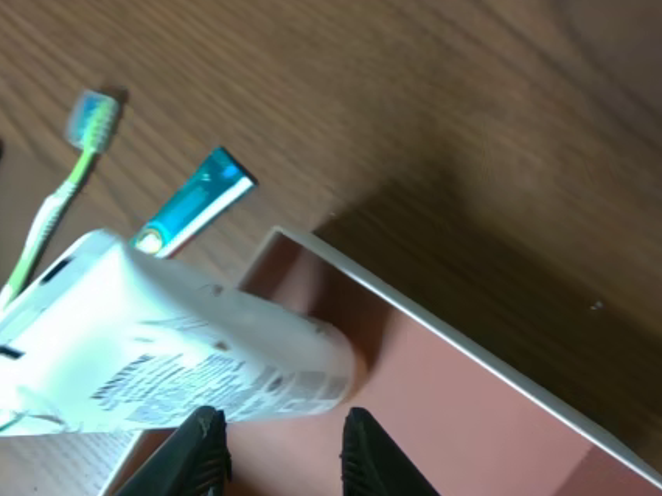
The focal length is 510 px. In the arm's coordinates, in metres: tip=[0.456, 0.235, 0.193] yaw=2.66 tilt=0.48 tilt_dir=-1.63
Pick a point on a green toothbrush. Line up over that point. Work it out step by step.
Green toothbrush: pixel (94, 112)
Spot straight below the gripper: (347, 335)
Error right in the image ≈ -0.158 m
Error up in the image ≈ 0.130 m
Image right, in the arm's axes = (cos(yaw), sin(yaw)) = (cos(2.66), sin(2.66)) = (-0.886, 0.463)
Image up, in the arm's axes = (-sin(yaw), cos(yaw)) = (-0.463, -0.886)
Move = error right · image right + error up · image up = -0.158 · (-0.886, 0.463) + 0.130 · (-0.463, -0.886) = (0.080, -0.188) m
Target = tip + move = (0.456, 0.235) + (0.080, -0.188) = (0.536, 0.047) m
Length of the move = √(0.080² + (-0.188)²) = 0.204 m
Lined up before moving (within 0.02 m)? 0.204 ≥ 0.02, so no
